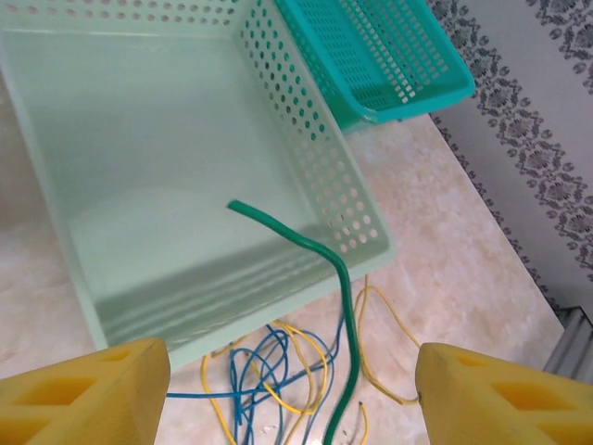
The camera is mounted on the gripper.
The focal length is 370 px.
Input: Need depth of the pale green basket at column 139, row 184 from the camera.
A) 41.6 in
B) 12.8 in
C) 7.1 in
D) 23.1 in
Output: B
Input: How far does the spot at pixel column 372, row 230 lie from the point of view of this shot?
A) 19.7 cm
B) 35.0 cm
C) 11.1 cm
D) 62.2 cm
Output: B
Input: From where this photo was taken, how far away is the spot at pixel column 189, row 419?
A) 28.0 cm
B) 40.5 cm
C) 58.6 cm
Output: A
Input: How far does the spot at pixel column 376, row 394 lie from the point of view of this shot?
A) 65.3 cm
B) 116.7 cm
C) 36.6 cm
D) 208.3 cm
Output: C
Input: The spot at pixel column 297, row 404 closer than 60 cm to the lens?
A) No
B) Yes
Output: B
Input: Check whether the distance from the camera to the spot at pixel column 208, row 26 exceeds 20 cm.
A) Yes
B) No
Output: A
